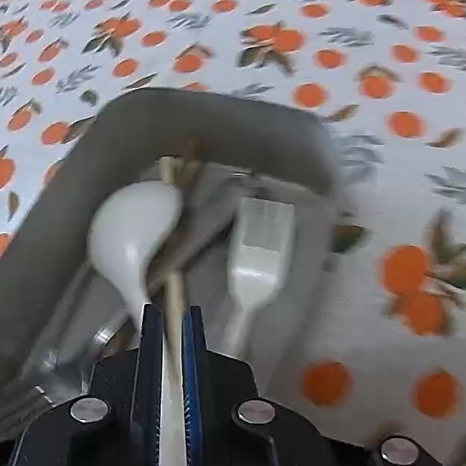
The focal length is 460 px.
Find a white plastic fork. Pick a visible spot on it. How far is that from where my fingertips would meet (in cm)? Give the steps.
Where the fingertips would meet: pixel (175, 335), depth ≈ 12.9 cm
White plastic fork: pixel (262, 235), depth ≈ 20.2 cm
Forward = object depth - fingertip depth = 20.2 - 12.9 = 7.3 cm
Right of the fingertips ≈ 4.0 cm
Down from the fingertips ≈ -2.5 cm
Distance = √(forward² + right² + down²) = √(7.3² + 4.0² + (-2.5)²) = 8.7 cm
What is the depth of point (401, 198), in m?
0.213
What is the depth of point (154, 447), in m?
0.074
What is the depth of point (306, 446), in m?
0.069
